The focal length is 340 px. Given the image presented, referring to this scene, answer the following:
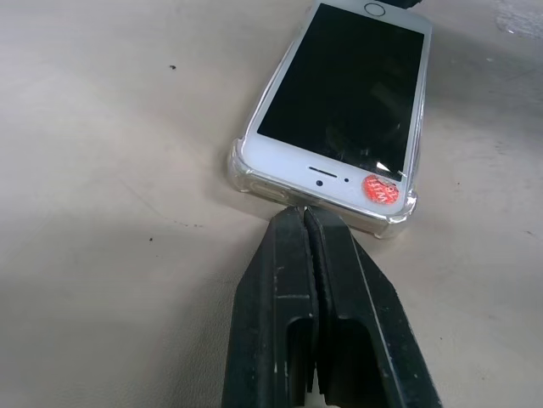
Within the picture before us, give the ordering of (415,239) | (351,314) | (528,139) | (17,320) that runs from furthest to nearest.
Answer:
(528,139) > (415,239) > (17,320) > (351,314)

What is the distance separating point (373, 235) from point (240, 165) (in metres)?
0.049

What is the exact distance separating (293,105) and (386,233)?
0.055 m

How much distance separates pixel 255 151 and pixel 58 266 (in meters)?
0.066

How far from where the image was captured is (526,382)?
0.292 ft

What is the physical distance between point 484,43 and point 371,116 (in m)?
0.111

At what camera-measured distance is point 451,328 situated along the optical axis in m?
0.095

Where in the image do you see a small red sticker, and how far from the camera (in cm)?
(382,189), 10.8 cm

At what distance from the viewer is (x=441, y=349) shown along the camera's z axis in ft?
0.300

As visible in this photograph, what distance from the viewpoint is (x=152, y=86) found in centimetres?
12.8

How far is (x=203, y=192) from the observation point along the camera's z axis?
10.9 centimetres

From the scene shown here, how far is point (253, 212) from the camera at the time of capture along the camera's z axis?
108mm

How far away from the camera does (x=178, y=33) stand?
145 millimetres

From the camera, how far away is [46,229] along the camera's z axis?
96 millimetres

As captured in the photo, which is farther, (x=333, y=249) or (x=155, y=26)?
(x=155, y=26)

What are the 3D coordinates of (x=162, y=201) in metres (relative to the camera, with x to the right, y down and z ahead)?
(-0.034, -0.001, 0.105)

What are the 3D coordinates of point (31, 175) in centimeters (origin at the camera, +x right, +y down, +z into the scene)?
(-7.6, -0.9, 10.4)

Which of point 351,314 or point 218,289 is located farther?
point 218,289
